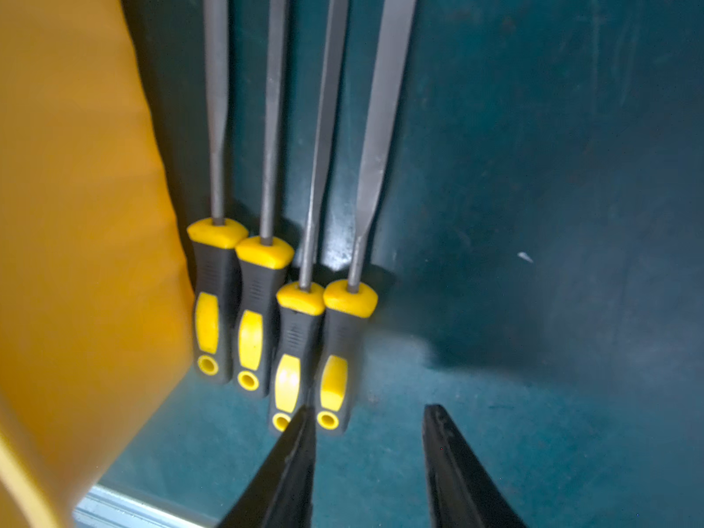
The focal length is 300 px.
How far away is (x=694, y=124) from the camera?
7.1 cm

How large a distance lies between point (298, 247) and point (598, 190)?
9.0cm

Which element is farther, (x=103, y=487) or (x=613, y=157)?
(x=103, y=487)

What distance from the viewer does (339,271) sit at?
0.104m

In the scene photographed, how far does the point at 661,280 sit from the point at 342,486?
14.9 cm

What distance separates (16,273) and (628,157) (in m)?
0.148

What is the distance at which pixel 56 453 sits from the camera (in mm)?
73

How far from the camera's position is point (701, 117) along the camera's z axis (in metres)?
0.070

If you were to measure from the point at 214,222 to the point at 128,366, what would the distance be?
49 millimetres

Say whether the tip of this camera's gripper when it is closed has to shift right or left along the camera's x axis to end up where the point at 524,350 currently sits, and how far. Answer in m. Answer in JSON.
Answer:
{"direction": "right", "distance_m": 0.057}

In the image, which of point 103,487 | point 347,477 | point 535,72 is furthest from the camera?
point 103,487

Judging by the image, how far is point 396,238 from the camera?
9.6cm

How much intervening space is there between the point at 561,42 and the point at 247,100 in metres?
0.084

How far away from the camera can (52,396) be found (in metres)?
0.072

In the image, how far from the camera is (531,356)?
10.1 cm

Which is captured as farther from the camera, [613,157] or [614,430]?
[614,430]

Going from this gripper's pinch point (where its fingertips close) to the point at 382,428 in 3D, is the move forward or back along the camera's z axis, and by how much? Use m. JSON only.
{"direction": "forward", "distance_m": 0.032}

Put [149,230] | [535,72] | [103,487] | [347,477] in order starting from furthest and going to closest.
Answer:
[103,487] > [347,477] > [149,230] > [535,72]

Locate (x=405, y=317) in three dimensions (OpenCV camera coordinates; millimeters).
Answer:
(19, 18, 106)

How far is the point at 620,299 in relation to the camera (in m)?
0.088

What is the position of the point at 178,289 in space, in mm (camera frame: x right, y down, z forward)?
(-64, 9, 109)

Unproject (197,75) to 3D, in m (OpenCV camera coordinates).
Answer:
(-0.047, -0.053, 0.090)

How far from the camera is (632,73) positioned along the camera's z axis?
0.227 ft

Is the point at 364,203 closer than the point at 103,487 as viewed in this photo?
Yes

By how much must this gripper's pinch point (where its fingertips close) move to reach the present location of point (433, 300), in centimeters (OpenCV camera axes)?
(2.6, -3.9, 0.5)

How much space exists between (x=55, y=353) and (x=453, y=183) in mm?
111

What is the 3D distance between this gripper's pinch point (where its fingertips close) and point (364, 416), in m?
0.033
